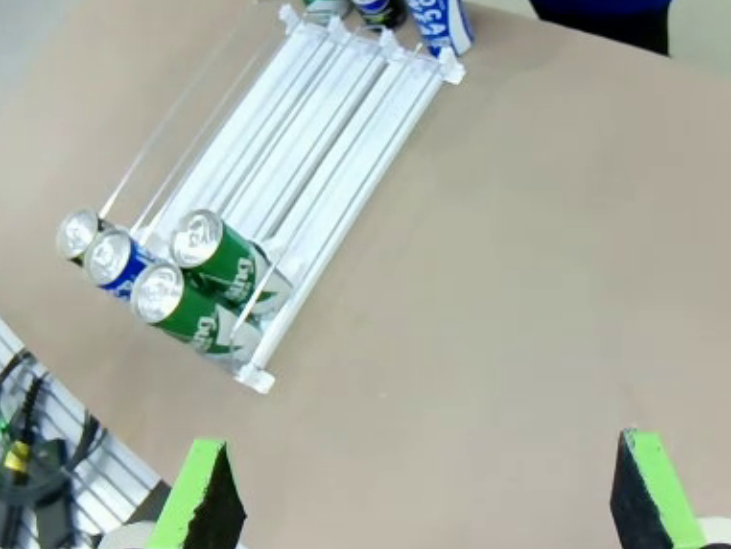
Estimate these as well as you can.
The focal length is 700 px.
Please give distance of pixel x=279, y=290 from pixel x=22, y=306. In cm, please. About 43.8cm
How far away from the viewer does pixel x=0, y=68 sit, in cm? About 252.3cm
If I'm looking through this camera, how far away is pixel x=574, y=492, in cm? About 51.4cm
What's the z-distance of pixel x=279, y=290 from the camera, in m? About 0.642m
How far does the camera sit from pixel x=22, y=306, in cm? About 86.0cm
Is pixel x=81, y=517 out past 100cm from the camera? No
